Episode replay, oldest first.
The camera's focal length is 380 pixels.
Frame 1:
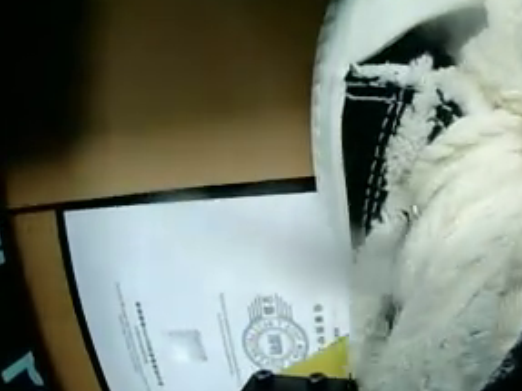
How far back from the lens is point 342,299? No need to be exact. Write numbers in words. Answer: Thirteen centimetres
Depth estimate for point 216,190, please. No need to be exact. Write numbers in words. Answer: Fourteen centimetres
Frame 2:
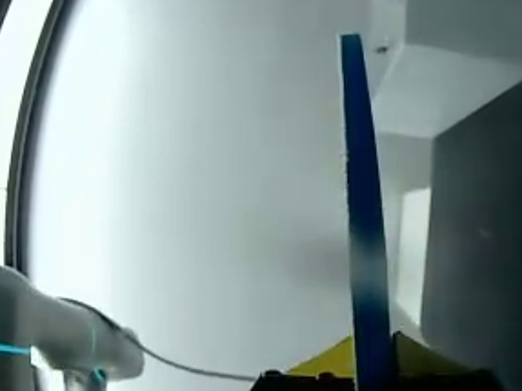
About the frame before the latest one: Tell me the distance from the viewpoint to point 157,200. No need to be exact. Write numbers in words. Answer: Fourteen centimetres
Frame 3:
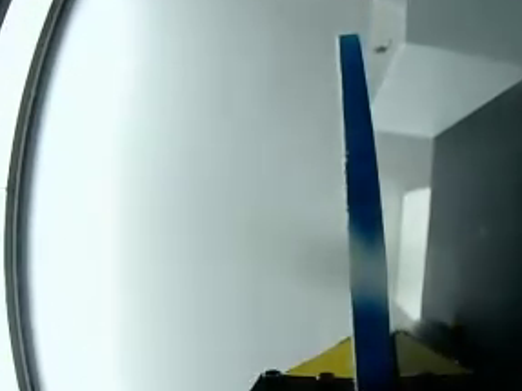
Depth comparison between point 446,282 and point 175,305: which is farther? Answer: Point 175,305
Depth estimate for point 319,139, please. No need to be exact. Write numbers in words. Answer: One hundred fifty-four centimetres
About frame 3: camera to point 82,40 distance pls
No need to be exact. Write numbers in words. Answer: One hundred seventy-five centimetres
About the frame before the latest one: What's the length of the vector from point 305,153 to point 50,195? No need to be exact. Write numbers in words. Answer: One hundred twenty-eight centimetres
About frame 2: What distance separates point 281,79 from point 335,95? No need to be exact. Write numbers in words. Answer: Twenty-four centimetres
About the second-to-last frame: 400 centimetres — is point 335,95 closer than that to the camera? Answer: Yep
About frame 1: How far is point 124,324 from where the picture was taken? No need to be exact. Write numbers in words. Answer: Fifteen centimetres
